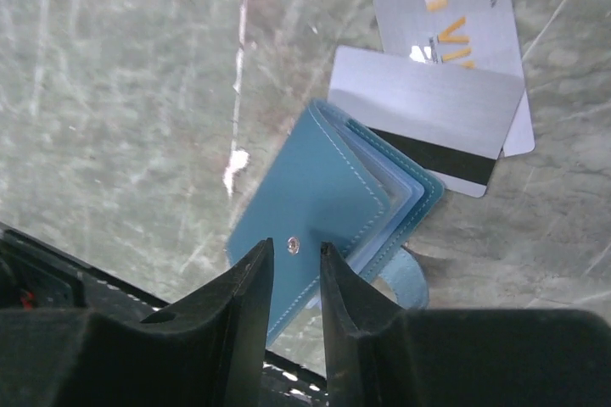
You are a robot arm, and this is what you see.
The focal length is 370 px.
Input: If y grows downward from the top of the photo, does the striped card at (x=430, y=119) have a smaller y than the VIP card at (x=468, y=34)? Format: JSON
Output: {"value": "no"}
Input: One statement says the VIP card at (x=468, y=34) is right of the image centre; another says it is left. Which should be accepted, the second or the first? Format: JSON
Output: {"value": "the first"}
